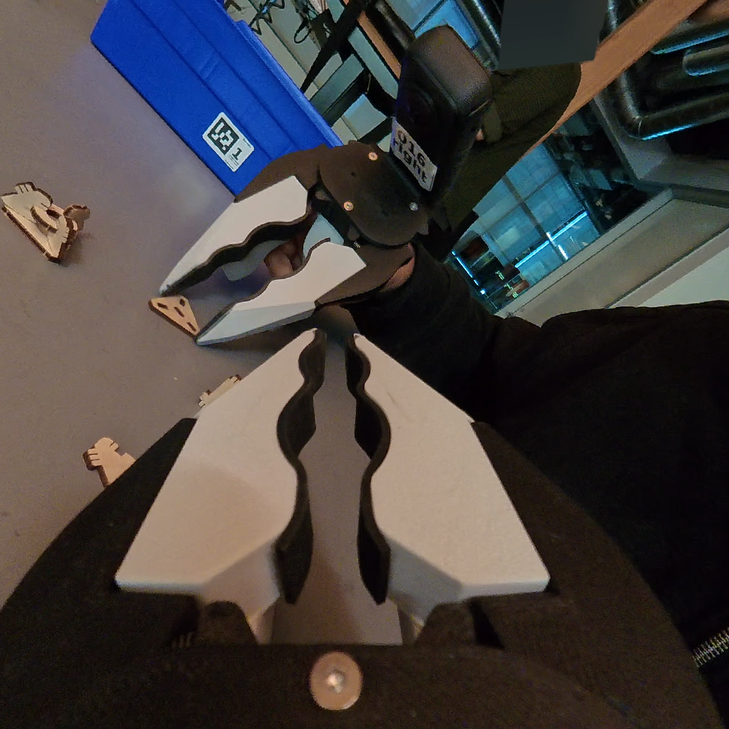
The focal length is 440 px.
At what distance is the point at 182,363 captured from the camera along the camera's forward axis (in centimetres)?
20.8

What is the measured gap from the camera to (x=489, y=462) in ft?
0.281

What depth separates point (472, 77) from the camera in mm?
205

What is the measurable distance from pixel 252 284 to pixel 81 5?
35.3 cm

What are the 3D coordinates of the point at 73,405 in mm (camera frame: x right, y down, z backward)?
(-100, 15, -146)

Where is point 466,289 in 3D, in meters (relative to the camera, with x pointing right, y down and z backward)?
(0.093, -0.069, -0.424)

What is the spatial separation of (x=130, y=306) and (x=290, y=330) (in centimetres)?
14.3

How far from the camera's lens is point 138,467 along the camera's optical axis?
81mm

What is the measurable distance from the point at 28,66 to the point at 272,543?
1.142 feet

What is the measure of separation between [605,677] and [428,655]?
0.022 metres

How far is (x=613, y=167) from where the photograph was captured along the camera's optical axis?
493.7 cm

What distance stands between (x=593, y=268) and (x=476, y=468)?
165.13 inches

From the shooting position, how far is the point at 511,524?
7.3 centimetres

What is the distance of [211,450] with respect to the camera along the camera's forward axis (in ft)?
0.279

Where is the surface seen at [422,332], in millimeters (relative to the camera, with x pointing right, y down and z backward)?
(49, -27, -398)

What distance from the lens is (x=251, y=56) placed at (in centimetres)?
37.4

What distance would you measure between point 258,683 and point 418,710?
0.018 metres

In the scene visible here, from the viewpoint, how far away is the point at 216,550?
0.066 meters
